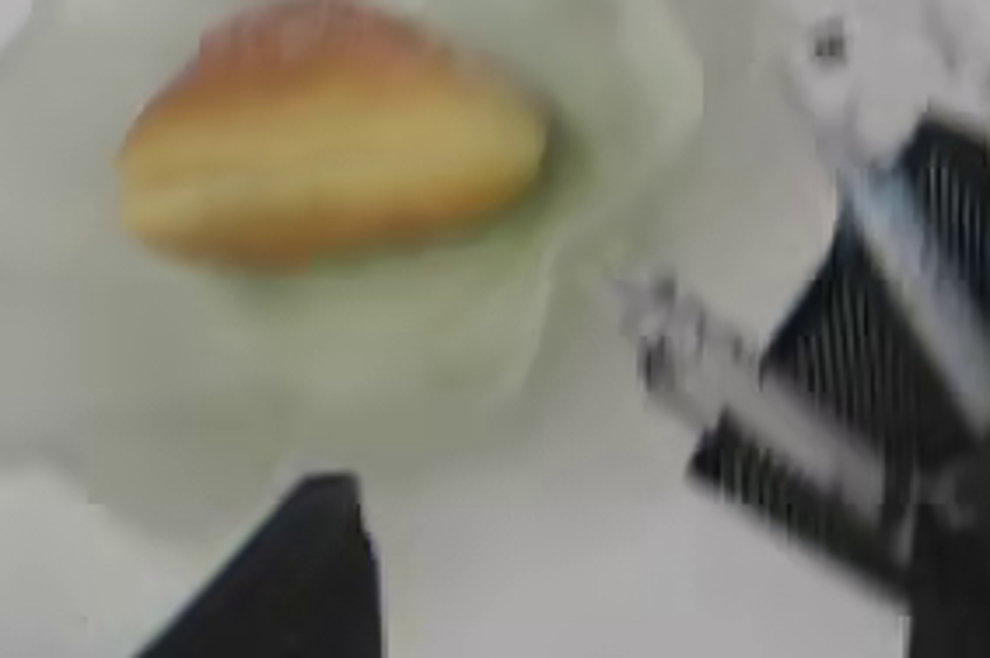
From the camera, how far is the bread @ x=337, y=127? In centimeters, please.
39.6 cm
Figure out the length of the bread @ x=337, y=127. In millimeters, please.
100 mm
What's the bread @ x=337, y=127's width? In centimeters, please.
6.2 cm
